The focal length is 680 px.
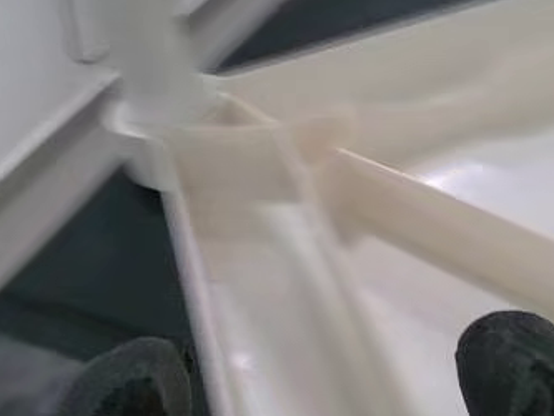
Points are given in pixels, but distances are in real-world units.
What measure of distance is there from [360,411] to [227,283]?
71 mm

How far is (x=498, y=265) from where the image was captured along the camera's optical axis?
0.215 m

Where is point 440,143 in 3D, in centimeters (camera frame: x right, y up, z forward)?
(6.5, 2.5, 27.6)

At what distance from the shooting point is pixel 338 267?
0.732ft

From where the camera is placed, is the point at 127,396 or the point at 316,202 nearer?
the point at 127,396

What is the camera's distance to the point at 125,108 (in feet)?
0.928

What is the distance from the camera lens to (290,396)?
0.195 metres

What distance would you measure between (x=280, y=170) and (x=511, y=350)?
0.177 meters

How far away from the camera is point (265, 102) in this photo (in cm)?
27.3

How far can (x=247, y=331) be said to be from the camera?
21.8 centimetres

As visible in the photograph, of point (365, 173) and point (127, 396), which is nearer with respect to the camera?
point (127, 396)

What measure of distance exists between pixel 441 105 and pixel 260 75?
7.5 cm

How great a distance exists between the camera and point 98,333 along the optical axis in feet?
0.817

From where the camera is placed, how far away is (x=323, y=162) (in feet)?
0.864

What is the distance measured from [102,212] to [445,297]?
14.8 cm

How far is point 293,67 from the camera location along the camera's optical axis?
0.269 meters

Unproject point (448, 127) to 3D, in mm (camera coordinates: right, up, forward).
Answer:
(69, 32, 278)

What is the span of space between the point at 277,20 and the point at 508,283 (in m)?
0.242

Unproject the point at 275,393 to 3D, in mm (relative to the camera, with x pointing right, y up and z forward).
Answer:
(-1, -55, 197)

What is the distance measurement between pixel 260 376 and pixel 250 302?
0.031m
